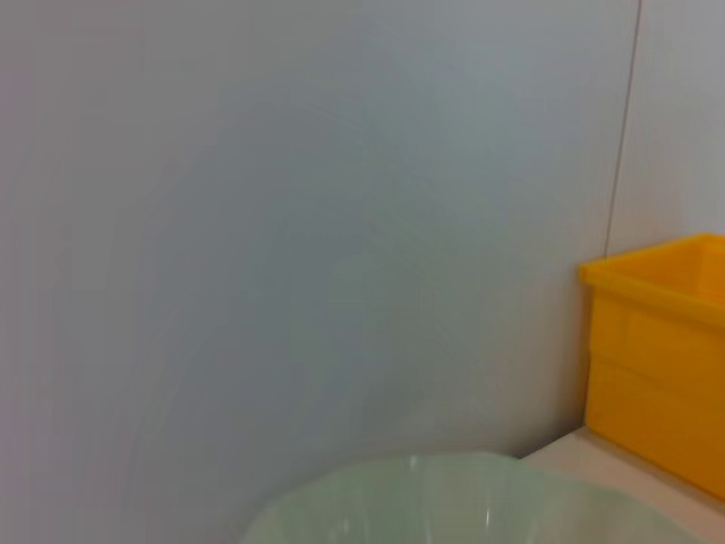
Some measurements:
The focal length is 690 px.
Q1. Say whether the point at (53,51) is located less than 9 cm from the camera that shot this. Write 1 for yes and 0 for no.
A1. 0

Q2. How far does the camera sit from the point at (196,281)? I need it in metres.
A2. 0.278

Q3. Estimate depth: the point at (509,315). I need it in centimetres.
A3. 41.2

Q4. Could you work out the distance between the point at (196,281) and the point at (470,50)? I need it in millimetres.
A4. 173

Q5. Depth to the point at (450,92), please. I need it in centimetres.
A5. 33.4

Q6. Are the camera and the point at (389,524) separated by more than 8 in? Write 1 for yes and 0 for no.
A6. 1

